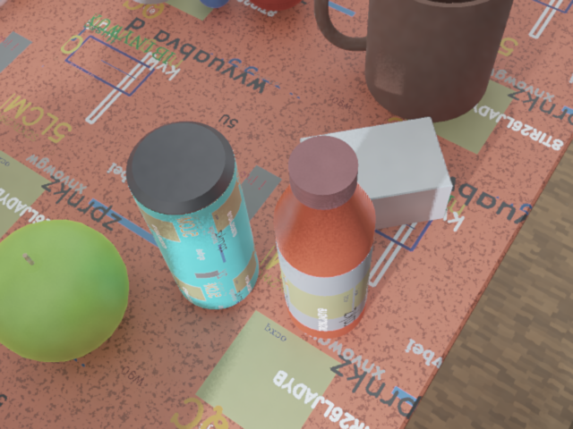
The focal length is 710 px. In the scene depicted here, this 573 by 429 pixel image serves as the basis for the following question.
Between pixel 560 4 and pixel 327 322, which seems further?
pixel 560 4

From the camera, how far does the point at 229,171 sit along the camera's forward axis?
33.7cm

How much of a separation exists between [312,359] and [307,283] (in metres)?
0.085

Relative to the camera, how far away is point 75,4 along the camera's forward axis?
576 mm

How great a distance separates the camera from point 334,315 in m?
0.397

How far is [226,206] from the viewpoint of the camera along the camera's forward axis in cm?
34.4

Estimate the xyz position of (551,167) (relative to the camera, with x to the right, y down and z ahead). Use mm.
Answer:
(179, -32, 479)

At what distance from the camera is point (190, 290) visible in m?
0.420

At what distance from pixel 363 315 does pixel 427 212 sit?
0.079 metres

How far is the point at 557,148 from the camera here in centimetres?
48.6

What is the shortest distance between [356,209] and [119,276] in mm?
157

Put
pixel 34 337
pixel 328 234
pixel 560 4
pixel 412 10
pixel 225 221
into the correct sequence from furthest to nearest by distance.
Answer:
pixel 560 4
pixel 412 10
pixel 34 337
pixel 225 221
pixel 328 234

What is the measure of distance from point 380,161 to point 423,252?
6.6 centimetres

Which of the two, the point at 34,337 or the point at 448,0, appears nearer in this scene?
the point at 34,337

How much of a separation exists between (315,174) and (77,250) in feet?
0.525

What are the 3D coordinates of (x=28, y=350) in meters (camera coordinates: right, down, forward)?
(-0.141, 0.075, 0.389)

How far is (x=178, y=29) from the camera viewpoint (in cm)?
55.7

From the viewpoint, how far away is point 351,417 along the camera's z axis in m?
0.409

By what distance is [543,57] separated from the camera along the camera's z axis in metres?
0.524

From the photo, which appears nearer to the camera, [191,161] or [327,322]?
[191,161]

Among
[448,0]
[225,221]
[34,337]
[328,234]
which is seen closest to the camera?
[328,234]

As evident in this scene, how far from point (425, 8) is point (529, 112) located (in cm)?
13.9

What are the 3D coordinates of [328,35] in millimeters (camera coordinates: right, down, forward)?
(29, -125, 494)
